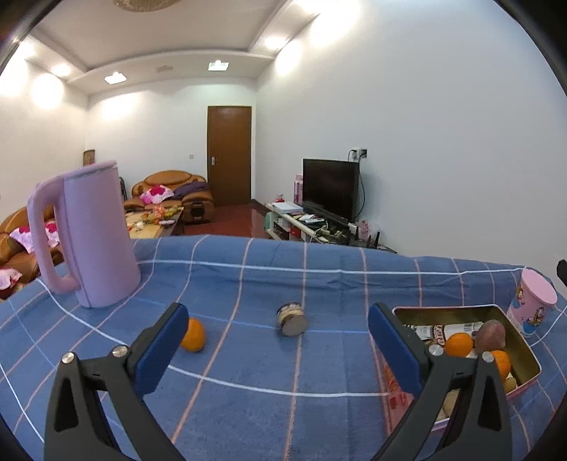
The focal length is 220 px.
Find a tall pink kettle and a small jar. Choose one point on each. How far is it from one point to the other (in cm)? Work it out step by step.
Tall pink kettle: at (95, 238), depth ≈ 23.2 cm
Small jar: at (291, 318), depth ≈ 23.5 cm
Offset in the image plane ≈ 29.3 cm
Depth offset = 23.5 − 23.2 = 0.3 cm
Straight-line distance = √(offset in the image plane² + depth offset²) = √(29.3² + 0.3²) = 29.3 cm
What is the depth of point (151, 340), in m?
0.070
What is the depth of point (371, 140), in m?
1.368
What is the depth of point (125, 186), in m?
3.317
